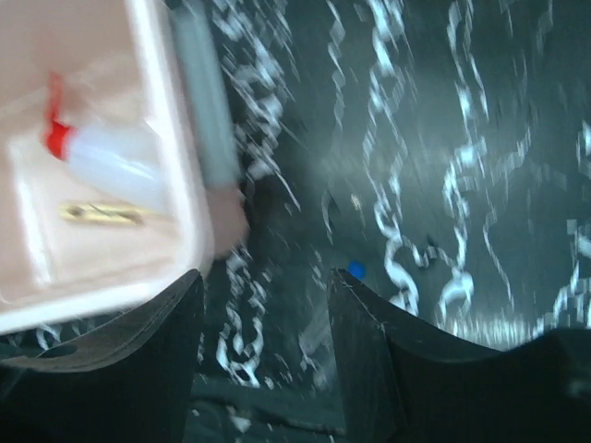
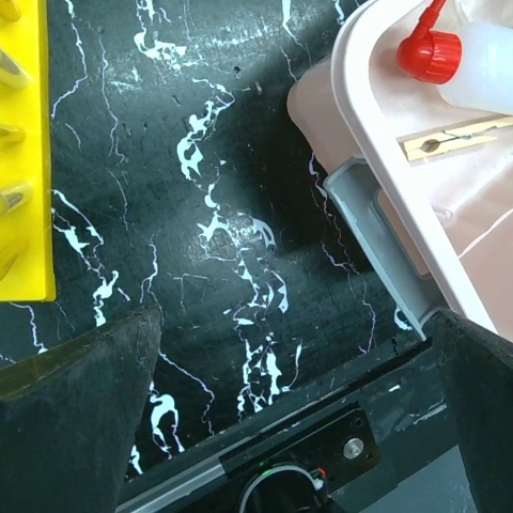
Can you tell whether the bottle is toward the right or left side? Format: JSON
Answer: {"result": "right"}
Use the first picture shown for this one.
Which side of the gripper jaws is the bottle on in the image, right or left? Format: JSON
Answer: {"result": "left"}
